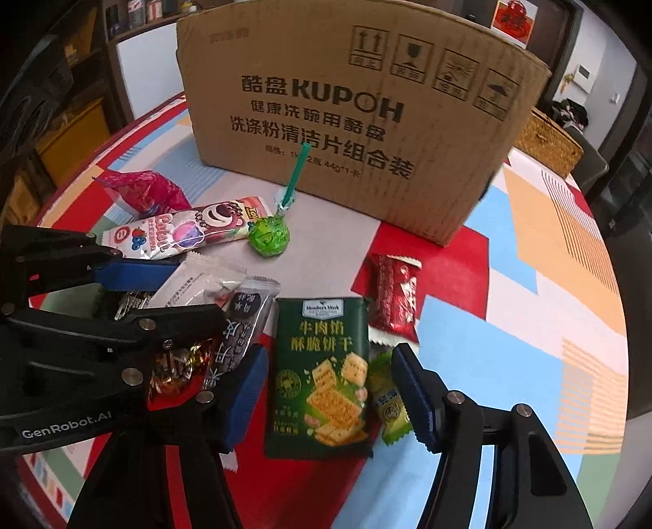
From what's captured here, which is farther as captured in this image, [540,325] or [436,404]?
[540,325]

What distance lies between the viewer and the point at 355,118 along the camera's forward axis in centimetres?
11.7

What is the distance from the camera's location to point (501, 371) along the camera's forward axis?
0.132 meters

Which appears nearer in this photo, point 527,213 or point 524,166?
point 527,213

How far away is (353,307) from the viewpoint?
124 millimetres

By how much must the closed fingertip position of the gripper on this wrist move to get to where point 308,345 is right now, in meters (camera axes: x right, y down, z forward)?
(-0.012, -0.005, -0.011)

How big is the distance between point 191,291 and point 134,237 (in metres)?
0.063

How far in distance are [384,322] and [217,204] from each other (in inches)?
5.25

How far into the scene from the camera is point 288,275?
0.154 meters

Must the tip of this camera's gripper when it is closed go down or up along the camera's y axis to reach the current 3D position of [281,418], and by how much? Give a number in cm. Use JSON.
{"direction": "down", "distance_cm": 3.0}

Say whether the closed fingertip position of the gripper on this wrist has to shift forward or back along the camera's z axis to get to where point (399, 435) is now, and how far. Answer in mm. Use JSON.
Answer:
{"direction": "back", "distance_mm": 30}

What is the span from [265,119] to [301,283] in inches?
4.43

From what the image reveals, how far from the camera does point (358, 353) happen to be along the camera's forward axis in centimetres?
11.4

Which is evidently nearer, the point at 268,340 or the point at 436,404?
the point at 436,404

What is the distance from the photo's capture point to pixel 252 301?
12.5 centimetres

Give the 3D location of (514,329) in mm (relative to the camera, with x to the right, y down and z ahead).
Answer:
(138, 37, 148)

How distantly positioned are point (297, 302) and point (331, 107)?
11.1 cm

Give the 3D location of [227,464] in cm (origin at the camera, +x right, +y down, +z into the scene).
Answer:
(-5.1, 9.0, 9.1)

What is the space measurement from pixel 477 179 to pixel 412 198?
0.046m

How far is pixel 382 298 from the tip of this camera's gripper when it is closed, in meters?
0.038

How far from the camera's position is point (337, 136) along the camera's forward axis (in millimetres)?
133

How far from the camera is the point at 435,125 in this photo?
0.101m

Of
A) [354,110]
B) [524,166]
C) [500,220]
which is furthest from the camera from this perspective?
[524,166]

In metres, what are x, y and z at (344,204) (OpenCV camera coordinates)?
(0.010, -0.057, 0.182)

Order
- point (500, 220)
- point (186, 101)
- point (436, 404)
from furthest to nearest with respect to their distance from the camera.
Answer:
point (500, 220), point (186, 101), point (436, 404)

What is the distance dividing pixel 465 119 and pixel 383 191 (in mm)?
75

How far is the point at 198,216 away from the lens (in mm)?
147
